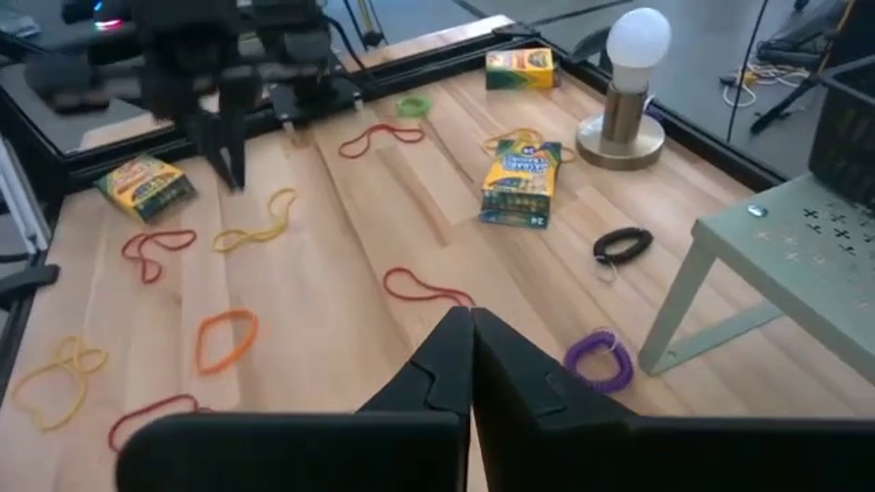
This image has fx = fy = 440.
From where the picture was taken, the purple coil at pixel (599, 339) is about 350 millimetres away.
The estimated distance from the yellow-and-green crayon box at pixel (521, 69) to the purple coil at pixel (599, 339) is 438 millimetres.
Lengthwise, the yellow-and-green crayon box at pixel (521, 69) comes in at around 99 millimetres.
